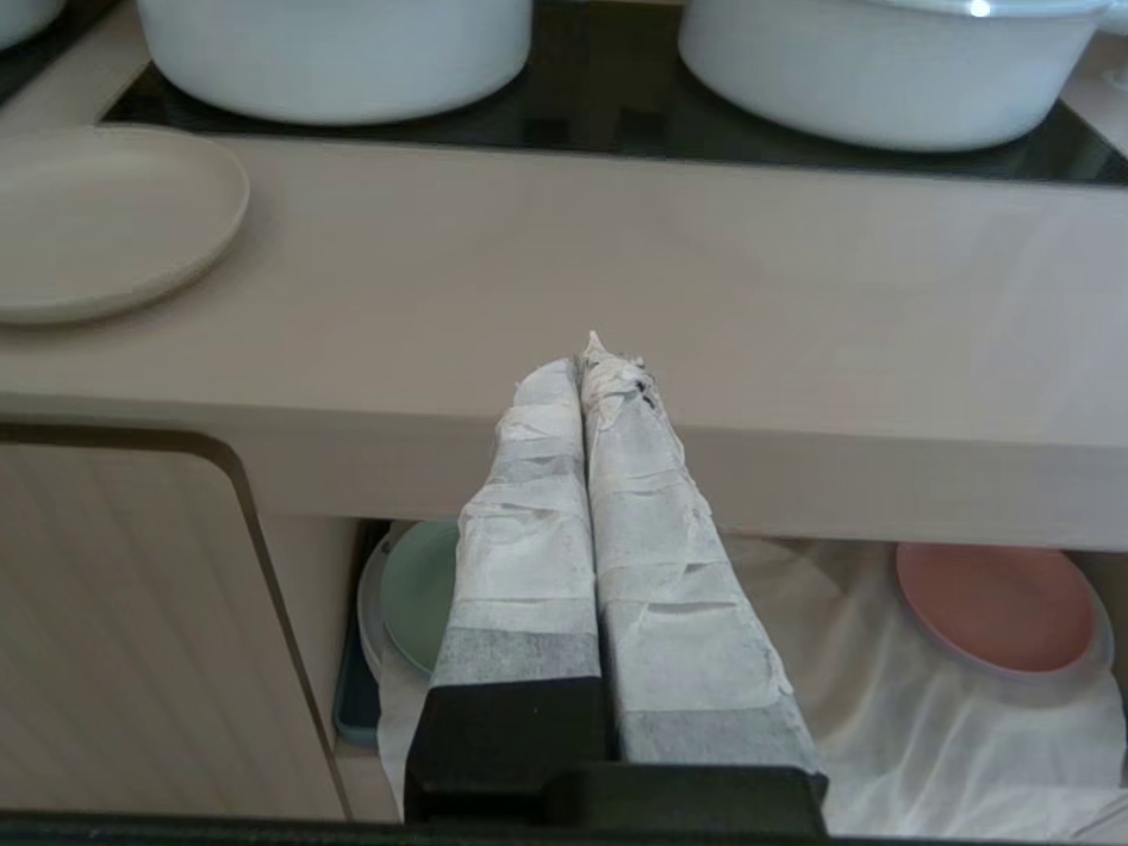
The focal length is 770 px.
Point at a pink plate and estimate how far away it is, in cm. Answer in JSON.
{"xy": [996, 607], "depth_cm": 78.1}
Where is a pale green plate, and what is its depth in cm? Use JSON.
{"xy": [418, 585], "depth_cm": 77.1}
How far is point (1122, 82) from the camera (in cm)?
70.5
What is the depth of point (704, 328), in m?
0.428
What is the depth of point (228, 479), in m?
0.403
